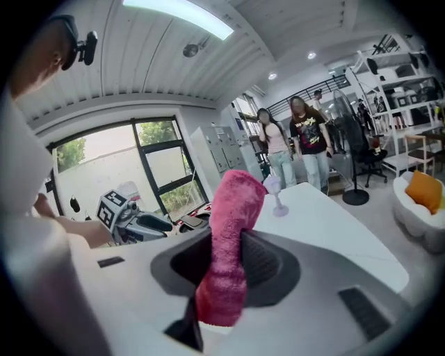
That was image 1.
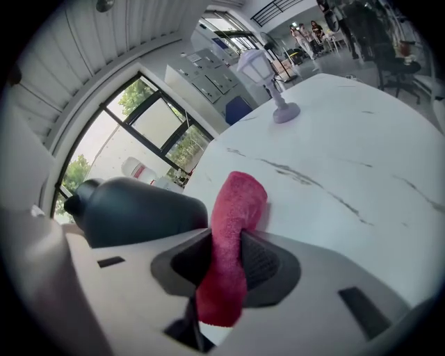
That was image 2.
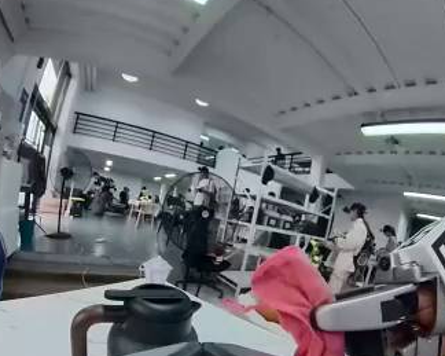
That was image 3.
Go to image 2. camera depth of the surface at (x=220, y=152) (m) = 0.41
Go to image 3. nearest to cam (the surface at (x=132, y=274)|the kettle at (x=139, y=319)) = kettle at (x=139, y=319)
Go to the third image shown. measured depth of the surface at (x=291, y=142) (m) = 3.92
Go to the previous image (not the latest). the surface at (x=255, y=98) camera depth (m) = 1.73
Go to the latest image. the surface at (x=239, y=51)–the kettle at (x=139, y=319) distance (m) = 2.72
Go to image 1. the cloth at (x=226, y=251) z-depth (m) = 0.08
